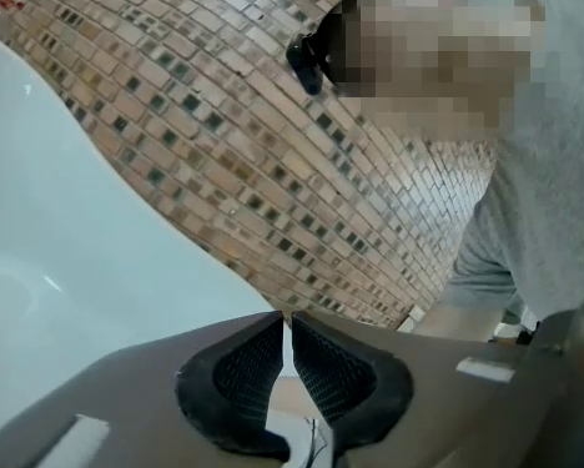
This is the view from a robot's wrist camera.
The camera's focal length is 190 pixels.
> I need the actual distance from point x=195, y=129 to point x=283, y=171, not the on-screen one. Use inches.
12.2 in
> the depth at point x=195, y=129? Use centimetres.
46.5 cm
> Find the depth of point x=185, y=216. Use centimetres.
54.7 cm
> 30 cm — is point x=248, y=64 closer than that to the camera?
no
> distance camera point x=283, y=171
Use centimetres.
59.8 cm
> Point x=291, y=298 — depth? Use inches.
31.6 in
